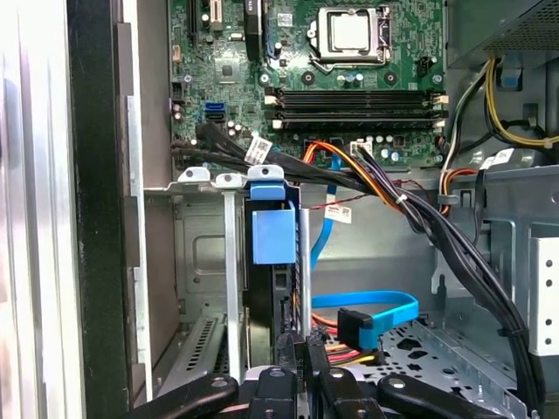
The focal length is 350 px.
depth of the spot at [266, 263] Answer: 16.9 cm
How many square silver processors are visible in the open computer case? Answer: There is one square silver processor.
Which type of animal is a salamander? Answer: A salamander is an amphibian.
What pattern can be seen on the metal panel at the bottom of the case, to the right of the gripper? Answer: A pattern of dark holes
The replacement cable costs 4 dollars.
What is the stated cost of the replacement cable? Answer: 4 dollars
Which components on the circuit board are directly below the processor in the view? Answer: The long black memory slots
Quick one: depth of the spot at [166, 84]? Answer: 28.9 cm
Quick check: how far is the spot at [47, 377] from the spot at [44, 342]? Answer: 3.4 cm
